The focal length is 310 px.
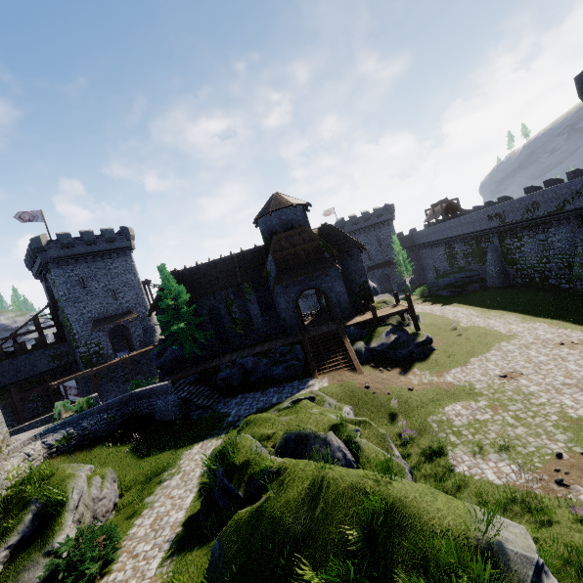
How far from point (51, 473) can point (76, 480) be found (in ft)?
4.99

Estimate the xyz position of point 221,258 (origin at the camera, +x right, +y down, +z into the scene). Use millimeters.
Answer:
(-7264, -3410, 32284)

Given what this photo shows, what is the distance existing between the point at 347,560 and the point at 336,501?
146cm

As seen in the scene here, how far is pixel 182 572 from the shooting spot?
27.7 ft

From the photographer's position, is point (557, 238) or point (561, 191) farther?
point (557, 238)

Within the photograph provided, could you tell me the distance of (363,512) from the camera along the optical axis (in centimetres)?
743

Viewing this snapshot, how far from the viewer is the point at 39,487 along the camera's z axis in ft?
39.0

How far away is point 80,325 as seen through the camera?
128ft

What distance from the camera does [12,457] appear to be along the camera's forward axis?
17714 millimetres

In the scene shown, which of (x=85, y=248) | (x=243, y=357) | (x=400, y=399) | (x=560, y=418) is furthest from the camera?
(x=85, y=248)

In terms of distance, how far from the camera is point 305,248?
27.8 meters

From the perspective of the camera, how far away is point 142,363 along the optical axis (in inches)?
1690

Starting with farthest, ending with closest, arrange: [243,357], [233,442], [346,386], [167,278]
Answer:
1. [167,278]
2. [243,357]
3. [346,386]
4. [233,442]

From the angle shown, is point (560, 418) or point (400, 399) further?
point (400, 399)

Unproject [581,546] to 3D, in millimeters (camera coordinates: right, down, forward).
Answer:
(7550, 6634, 8341)

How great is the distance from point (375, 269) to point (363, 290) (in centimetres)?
3322

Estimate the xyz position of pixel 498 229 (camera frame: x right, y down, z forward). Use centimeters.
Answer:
(2579, -777, 3920)

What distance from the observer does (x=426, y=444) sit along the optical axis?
14799 mm

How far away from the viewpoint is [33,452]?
18.5m

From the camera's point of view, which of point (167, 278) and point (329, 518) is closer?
point (329, 518)

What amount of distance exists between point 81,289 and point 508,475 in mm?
45385

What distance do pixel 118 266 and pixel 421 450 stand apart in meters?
42.9

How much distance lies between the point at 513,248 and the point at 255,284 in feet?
104
